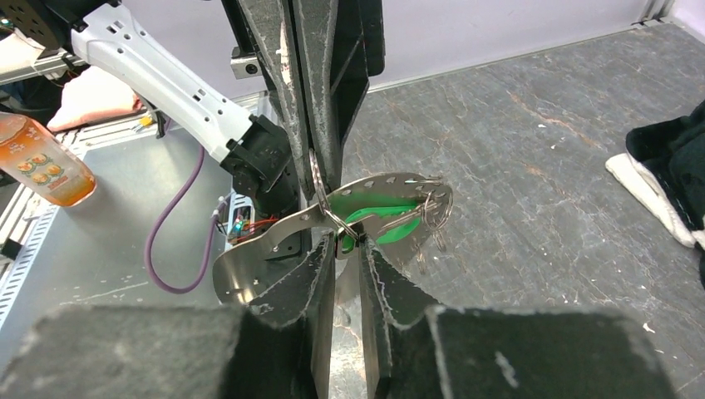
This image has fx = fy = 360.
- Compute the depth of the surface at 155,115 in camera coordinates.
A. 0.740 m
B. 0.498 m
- A
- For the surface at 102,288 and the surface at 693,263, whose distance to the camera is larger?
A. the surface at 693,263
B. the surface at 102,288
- B
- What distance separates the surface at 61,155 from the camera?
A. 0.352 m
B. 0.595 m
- B
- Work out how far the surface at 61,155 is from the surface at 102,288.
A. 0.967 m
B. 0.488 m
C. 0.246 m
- C
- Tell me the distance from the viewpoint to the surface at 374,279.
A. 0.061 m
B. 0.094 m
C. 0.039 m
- B
